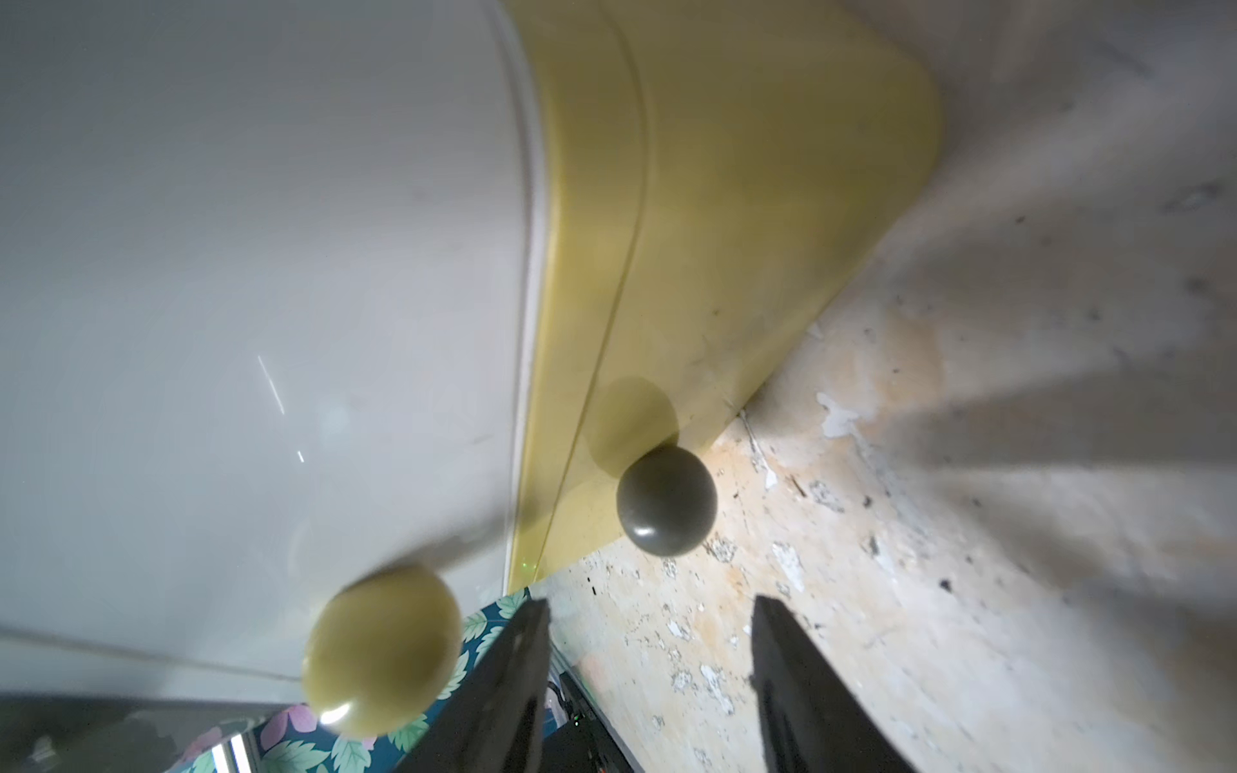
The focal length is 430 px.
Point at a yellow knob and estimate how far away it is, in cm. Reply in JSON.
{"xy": [381, 652], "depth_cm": 8.3}
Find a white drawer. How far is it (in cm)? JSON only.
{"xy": [268, 201], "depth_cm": 3.4}
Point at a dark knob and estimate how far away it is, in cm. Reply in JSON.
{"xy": [665, 500], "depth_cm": 11.3}
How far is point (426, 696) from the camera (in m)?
0.089
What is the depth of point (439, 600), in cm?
9.4
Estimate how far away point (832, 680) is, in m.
0.069
